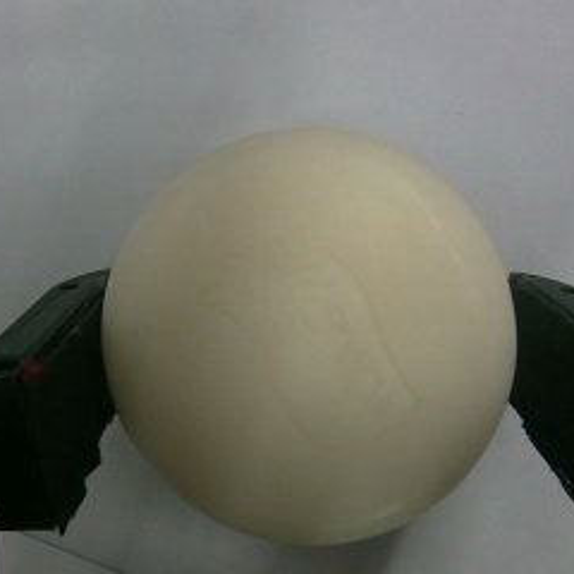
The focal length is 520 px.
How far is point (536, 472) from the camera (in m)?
0.112
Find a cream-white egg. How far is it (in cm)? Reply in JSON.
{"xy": [309, 336], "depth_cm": 6.7}
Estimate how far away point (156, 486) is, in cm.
11.6
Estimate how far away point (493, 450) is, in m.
0.112
